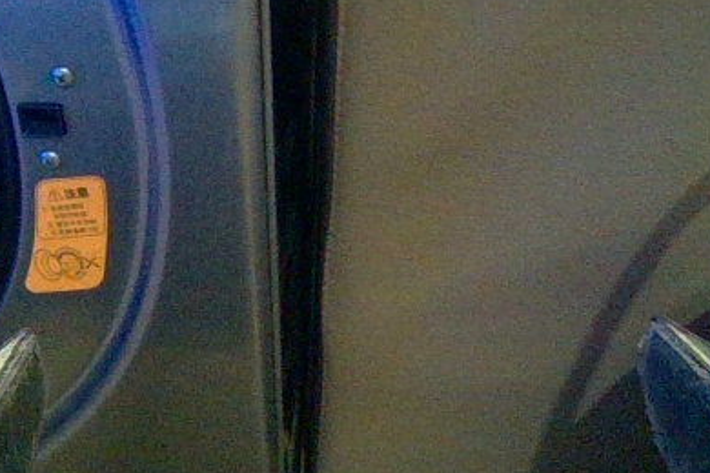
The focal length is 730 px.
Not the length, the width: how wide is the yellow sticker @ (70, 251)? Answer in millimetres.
I'd say 32 mm.
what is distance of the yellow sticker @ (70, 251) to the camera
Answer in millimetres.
323 mm or so.
